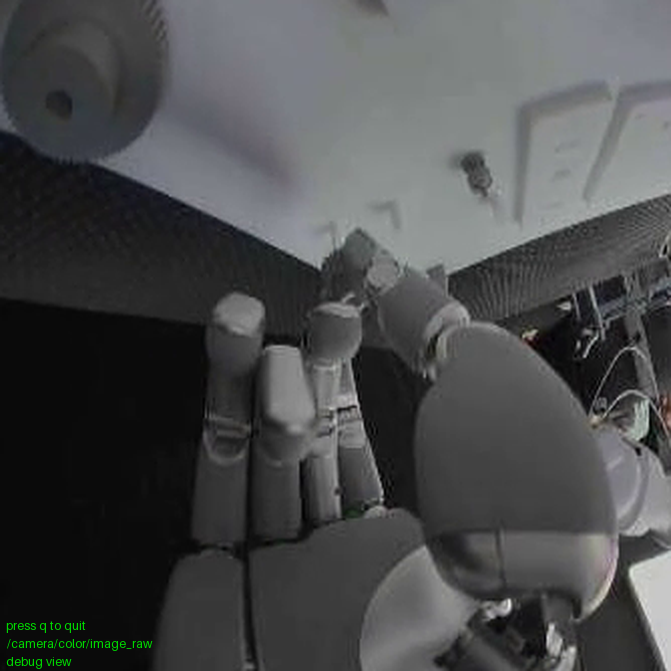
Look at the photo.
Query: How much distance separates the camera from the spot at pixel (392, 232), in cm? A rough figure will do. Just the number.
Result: 19
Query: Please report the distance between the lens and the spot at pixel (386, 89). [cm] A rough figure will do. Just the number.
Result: 9
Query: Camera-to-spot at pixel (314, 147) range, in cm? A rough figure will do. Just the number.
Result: 11
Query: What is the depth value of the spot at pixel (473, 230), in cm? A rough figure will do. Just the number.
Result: 20
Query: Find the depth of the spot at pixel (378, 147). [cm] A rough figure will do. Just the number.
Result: 12
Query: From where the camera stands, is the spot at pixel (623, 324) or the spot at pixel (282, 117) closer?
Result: spot at pixel (282, 117)
